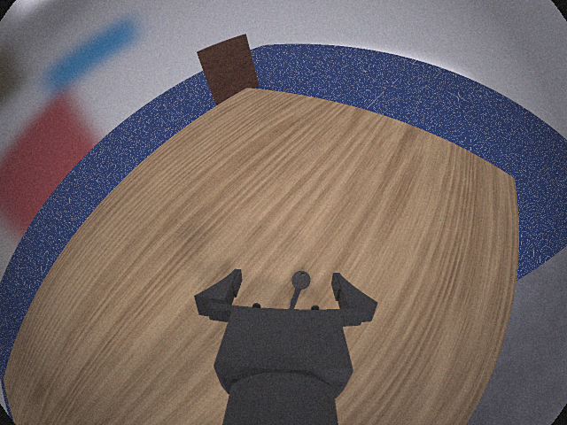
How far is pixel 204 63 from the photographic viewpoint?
5.466 feet

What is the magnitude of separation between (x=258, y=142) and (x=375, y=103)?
6.139 ft

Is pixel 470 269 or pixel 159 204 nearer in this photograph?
pixel 470 269

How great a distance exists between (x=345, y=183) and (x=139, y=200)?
1.169ft

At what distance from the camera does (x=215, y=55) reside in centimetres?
170.3

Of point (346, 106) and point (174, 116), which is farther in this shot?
point (174, 116)

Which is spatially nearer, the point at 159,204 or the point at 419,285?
the point at 419,285

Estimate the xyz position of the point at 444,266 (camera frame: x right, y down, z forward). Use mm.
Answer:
(179, 61, 184)

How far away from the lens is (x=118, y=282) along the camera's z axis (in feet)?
0.777

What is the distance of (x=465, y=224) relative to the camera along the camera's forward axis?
0.674 feet

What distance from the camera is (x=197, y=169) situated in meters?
0.348

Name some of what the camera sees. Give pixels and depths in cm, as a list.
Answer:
- key [299,285]: 20.3 cm

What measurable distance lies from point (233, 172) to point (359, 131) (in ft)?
0.745

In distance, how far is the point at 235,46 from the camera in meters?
1.798

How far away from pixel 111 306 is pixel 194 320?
15.4cm

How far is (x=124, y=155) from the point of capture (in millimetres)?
2020

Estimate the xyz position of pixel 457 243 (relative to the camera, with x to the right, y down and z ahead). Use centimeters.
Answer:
(21.0, 3.7, 19.5)

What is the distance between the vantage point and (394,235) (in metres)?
0.219
